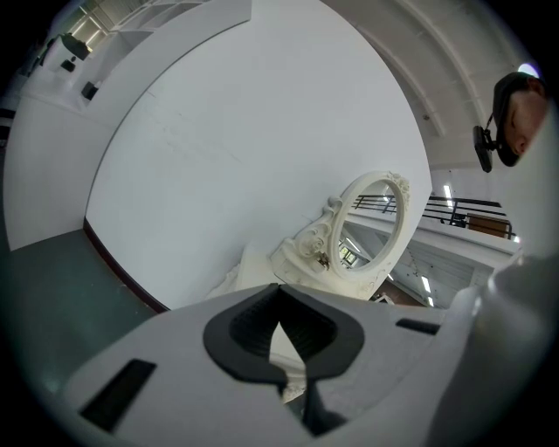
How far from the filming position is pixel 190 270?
54.9 centimetres

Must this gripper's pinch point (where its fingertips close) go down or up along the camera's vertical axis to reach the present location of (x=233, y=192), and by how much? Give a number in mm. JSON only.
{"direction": "up", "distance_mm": 175}

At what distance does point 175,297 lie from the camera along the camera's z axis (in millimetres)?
550

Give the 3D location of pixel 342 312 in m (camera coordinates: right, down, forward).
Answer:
(0.036, 0.052, 0.061)

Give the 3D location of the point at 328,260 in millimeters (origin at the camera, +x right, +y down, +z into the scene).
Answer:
(219, 176, 551)

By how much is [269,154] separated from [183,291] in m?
0.802

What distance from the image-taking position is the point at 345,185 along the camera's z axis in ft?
2.016

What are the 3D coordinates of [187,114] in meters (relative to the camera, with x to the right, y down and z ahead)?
(-0.424, -0.491, 0.429)

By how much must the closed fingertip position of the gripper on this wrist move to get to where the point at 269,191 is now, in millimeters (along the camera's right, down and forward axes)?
(-51, -181, 448)

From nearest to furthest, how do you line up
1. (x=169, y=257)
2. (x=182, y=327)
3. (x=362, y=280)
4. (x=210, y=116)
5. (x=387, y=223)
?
1. (x=182, y=327)
2. (x=210, y=116)
3. (x=169, y=257)
4. (x=362, y=280)
5. (x=387, y=223)

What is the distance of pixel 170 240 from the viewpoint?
51.3 centimetres

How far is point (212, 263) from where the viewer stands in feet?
1.851

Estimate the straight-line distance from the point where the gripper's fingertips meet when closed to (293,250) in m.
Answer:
0.481

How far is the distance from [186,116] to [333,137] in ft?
2.318

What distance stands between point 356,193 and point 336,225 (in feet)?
0.631

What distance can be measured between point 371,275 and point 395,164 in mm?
737

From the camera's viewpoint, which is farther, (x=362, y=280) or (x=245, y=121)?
(x=362, y=280)

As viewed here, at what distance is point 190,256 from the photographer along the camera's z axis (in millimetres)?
541

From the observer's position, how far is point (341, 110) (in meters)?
0.536

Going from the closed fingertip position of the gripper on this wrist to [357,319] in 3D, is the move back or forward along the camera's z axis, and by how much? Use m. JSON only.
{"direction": "back", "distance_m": 0.057}

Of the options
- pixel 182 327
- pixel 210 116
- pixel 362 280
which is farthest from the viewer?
pixel 362 280

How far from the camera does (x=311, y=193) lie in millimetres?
591

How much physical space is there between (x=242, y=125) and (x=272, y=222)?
0.452 m

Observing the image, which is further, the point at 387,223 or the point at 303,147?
the point at 387,223

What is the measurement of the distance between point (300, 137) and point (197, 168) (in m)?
0.472

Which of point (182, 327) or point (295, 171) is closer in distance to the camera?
point (182, 327)

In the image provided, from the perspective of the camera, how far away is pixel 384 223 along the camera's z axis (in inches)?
113.56
